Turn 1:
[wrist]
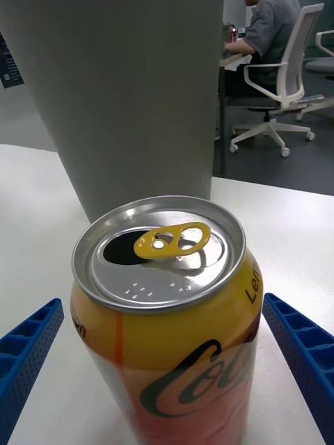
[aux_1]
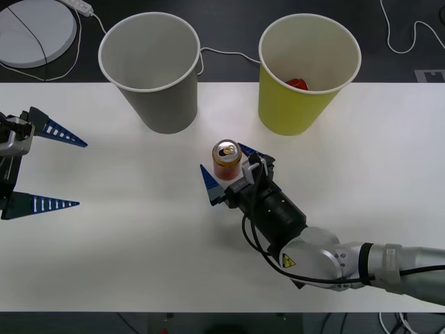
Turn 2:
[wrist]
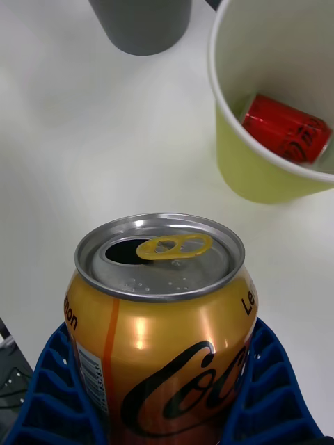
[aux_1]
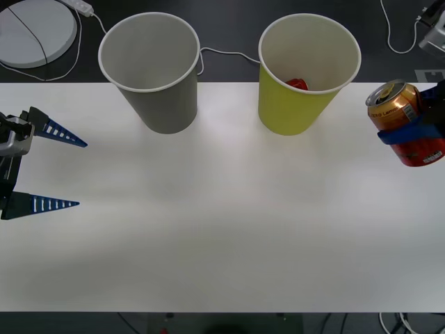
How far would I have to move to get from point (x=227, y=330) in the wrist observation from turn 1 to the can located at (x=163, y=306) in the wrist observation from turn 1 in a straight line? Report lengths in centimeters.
1.9 cm.
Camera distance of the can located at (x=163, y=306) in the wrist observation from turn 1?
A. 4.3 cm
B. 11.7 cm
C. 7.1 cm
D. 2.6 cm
C.
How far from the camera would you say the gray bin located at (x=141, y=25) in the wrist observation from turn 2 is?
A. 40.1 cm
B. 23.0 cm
A.
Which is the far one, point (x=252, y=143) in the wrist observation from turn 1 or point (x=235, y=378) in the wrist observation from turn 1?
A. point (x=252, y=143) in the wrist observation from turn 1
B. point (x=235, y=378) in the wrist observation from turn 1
A.
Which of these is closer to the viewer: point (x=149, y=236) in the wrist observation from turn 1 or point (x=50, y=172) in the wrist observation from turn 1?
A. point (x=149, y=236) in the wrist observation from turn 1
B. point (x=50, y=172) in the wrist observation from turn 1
A.
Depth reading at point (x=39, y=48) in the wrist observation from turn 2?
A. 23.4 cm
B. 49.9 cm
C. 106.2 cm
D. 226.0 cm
B.
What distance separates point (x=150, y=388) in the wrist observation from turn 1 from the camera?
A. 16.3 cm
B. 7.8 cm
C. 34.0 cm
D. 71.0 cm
B.
